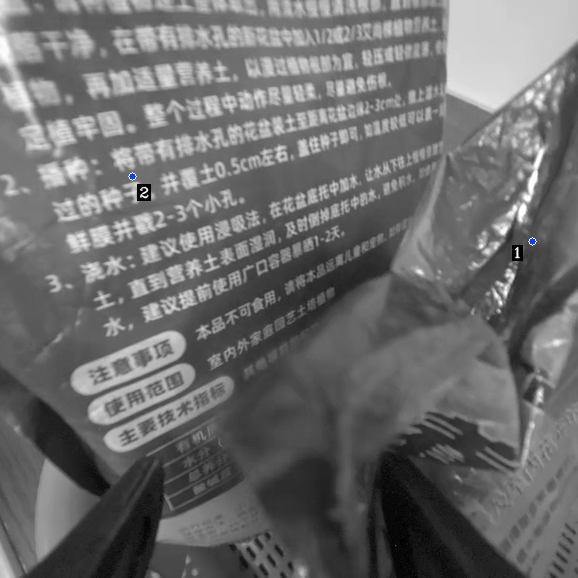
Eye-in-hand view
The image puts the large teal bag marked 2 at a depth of 0.085 m.
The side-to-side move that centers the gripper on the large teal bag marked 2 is 0.032 m left.
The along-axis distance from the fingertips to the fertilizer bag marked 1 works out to 0.026 m.
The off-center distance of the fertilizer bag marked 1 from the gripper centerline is 0.078 m right.
